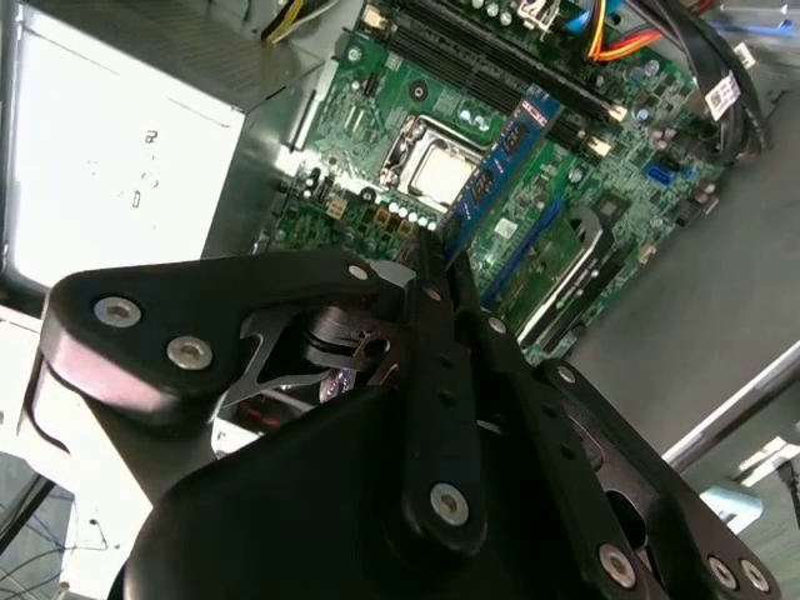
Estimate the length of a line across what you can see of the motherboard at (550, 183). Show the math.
Physical span ~ 24.5 cm
Edges: (330, 89), (670, 234)
Span in pixels = sqrt((670 - 330)**2 + (234 - 89)**2) = 370 px
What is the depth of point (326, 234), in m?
0.35
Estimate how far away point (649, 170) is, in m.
0.31
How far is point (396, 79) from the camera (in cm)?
29.8
